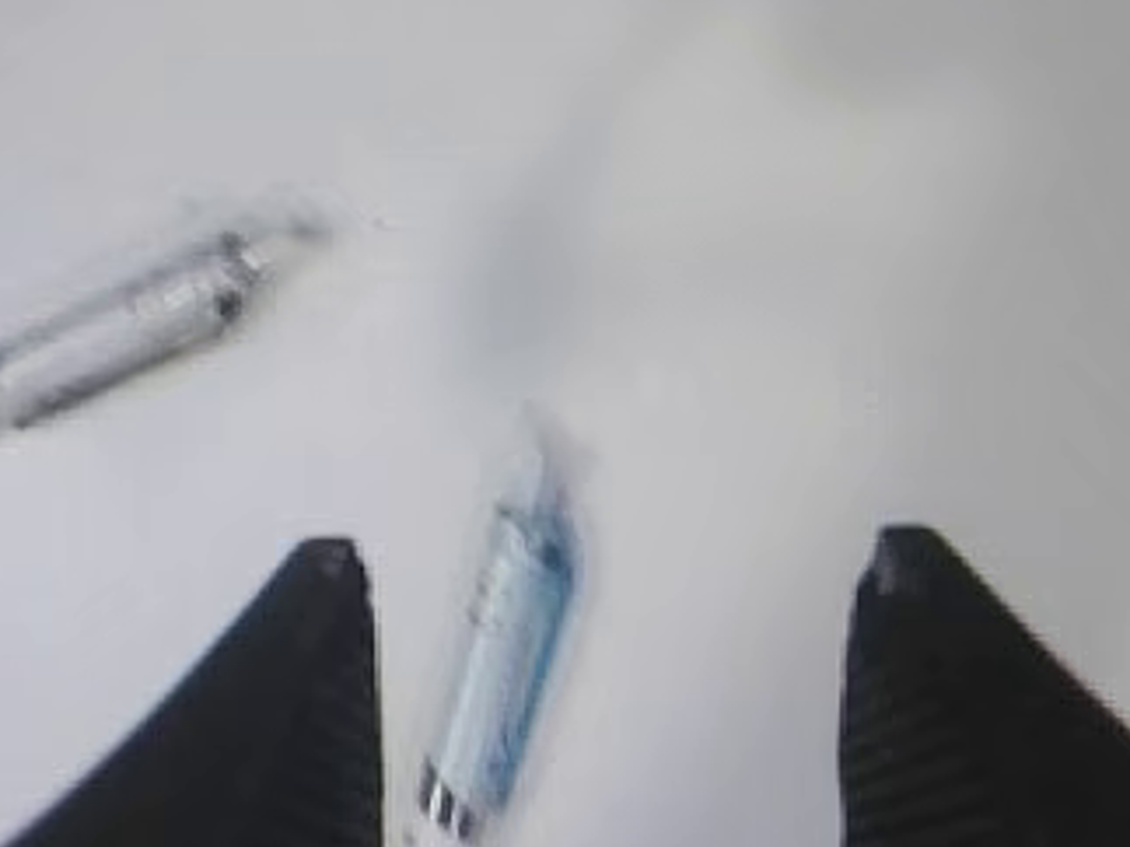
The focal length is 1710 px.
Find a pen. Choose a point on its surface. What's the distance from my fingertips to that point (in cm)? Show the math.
Where the fingertips would meet: at (599, 579), depth ≈ 12.1 cm
Pen: at (523, 593), depth ≈ 27.3 cm
Ahead = object depth − fingertip depth = 27.3 − 12.1 = 15.2 cm
Right of the fingertips ≈ -1.4 cm
Down from the fingertips ≈ 3.4 cm
Straight-line distance = √(ahead² + right² + down²) = √(15.2² + (-1.4)² + 3.4²) = 15.6 cm
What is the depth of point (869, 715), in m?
0.109
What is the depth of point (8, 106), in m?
0.303
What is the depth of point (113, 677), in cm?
29.1
